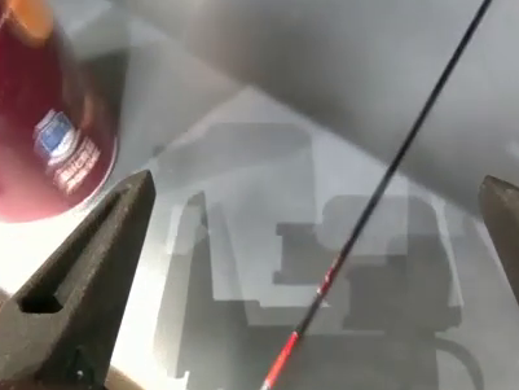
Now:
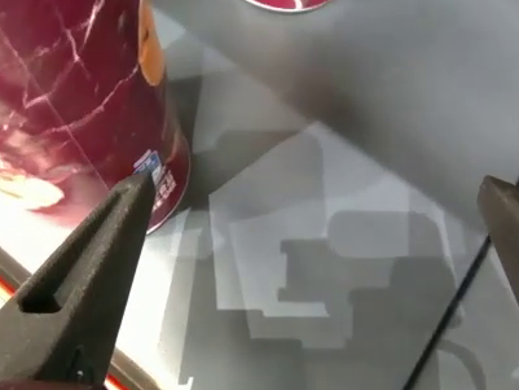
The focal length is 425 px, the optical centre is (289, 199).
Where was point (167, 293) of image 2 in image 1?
hidden
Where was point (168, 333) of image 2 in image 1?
hidden
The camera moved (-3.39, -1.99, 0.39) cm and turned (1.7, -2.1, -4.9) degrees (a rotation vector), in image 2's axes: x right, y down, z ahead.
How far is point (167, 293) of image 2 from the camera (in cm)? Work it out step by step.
Match in image 1: hidden, so can't triangulate
Estimated depth ≈ 16.9 cm
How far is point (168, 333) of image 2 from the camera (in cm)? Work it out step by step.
Match in image 1: hidden, so can't triangulate
Estimated depth ≈ 16.4 cm
